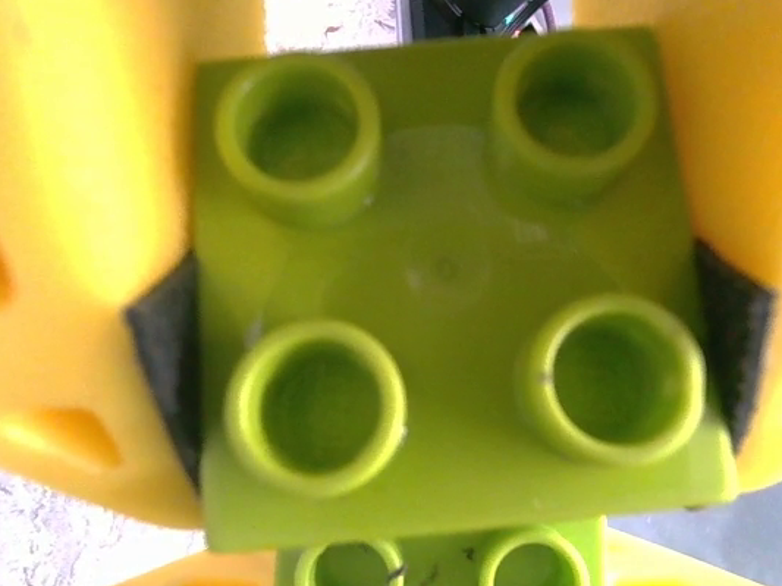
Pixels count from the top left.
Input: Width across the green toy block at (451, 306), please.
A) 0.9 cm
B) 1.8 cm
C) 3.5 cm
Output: C)
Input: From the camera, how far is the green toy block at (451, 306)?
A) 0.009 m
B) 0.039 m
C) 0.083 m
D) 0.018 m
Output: B)
